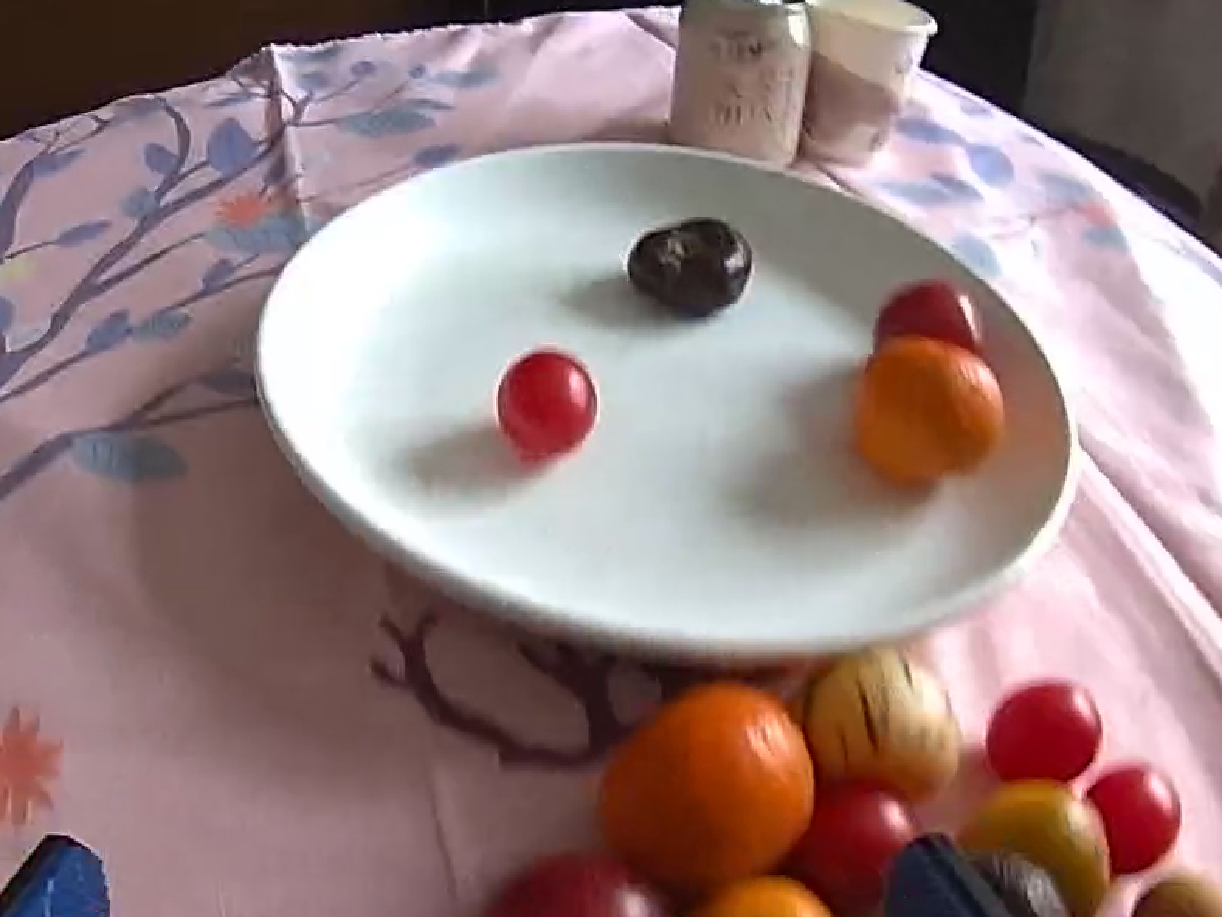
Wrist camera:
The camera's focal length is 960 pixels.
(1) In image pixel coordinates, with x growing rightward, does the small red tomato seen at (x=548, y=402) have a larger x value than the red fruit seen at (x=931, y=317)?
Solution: no
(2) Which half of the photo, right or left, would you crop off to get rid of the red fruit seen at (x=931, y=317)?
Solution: right
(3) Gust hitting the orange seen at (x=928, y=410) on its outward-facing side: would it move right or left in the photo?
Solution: left
